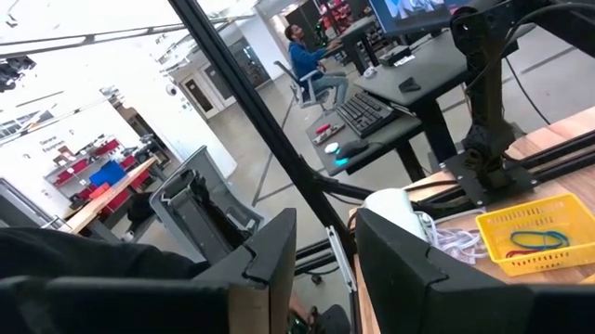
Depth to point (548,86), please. roughly 2.27 m
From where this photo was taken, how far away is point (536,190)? roughly 0.61 m
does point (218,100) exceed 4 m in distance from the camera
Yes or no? yes
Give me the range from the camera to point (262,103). roughly 0.60 m
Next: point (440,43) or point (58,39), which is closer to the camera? point (440,43)
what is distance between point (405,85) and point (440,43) roughly 0.39 m
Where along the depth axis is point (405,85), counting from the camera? roughly 1.04 m
